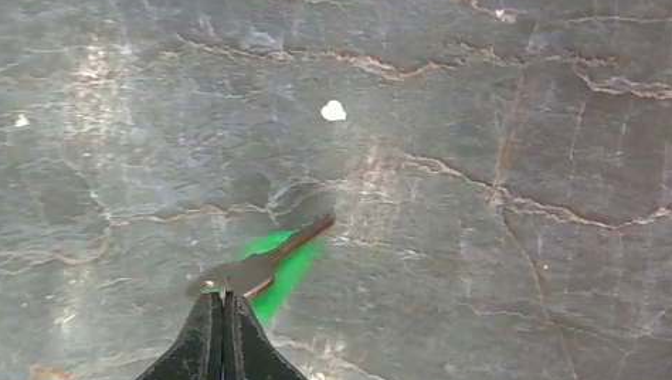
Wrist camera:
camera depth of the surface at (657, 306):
21 cm
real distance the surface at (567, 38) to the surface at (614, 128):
3 cm
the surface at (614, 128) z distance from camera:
20 cm
